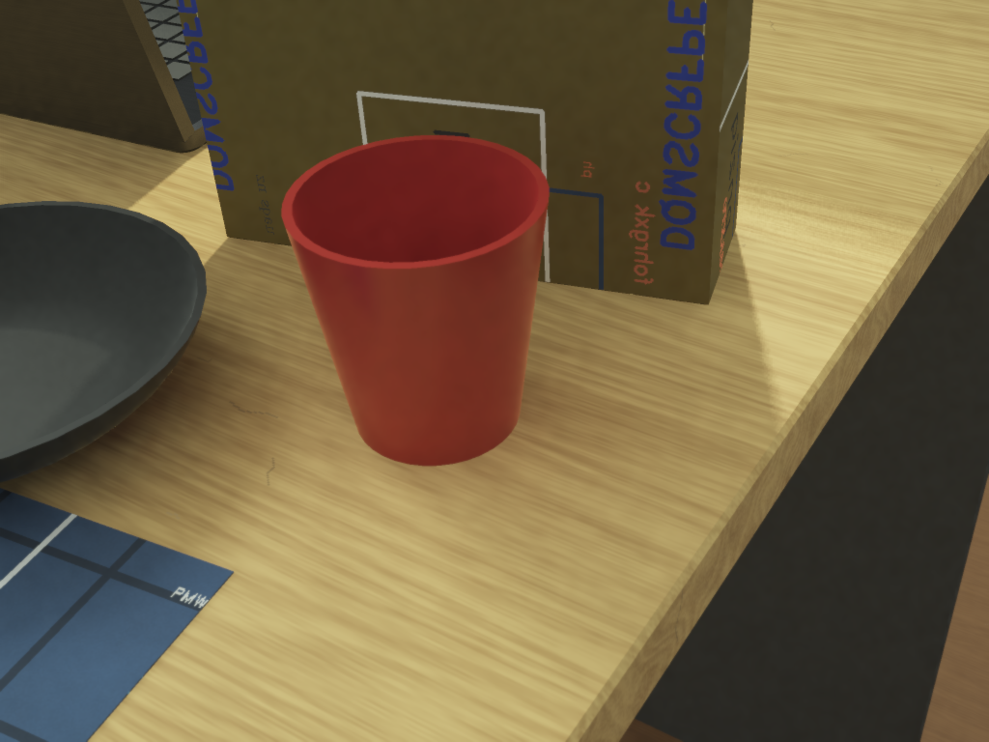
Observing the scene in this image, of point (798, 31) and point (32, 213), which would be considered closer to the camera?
point (32, 213)

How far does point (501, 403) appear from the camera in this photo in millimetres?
373

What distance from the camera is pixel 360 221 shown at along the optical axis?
38.6 centimetres

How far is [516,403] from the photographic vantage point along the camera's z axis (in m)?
0.384

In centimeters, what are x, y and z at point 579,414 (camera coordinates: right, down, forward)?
(2.7, 1.4, 39.5)

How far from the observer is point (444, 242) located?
397 mm

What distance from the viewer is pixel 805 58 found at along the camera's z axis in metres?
0.604

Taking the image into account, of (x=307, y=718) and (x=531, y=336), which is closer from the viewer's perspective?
(x=307, y=718)

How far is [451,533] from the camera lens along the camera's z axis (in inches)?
14.01

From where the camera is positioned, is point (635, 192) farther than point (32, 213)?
No

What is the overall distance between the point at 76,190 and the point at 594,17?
0.261 m

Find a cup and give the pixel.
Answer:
(431, 319)

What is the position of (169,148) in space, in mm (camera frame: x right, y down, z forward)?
(-147, -101, 557)

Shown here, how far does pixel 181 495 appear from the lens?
0.375 m

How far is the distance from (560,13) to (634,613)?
190 millimetres

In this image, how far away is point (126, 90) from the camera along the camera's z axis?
1.770 ft

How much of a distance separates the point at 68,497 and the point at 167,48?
32.1 centimetres

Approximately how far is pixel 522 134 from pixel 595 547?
0.499 ft
